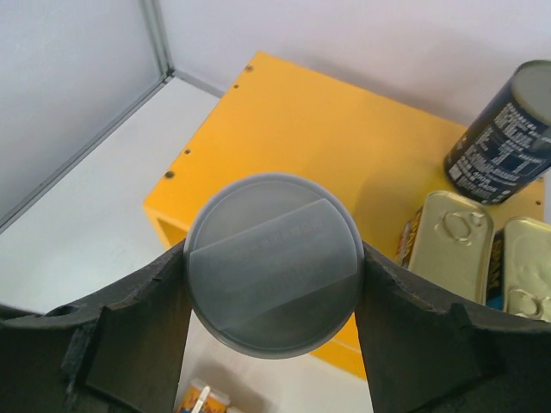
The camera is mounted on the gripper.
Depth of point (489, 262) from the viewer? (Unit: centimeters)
26.1 centimeters

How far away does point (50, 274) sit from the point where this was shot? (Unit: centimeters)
59.8 centimeters

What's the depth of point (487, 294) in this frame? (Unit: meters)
0.248 meters

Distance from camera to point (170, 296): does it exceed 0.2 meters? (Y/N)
N

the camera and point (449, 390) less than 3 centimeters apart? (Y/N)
N

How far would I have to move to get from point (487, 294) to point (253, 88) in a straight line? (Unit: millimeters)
298 millimeters

